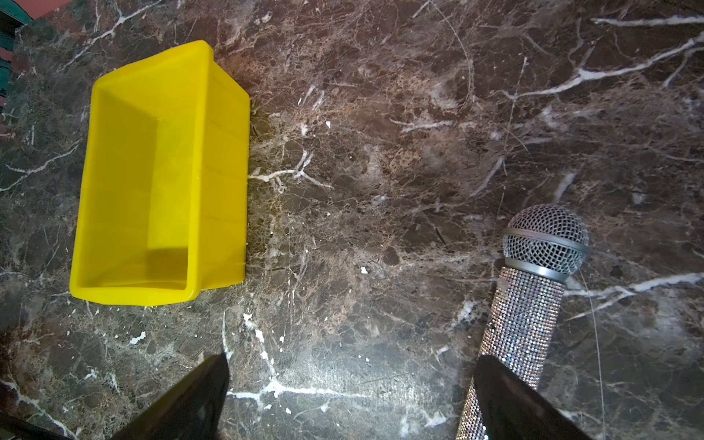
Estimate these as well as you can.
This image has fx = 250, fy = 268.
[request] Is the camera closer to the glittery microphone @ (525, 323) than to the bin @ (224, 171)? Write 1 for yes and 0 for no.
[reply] 1
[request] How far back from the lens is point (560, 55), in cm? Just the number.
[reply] 21.0
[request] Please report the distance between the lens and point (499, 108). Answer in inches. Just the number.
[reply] 8.7
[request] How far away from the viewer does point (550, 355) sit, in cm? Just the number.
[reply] 19.2
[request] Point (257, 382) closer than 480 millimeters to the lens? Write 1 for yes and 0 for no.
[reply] 1
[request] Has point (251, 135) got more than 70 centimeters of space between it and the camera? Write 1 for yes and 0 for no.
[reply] 0
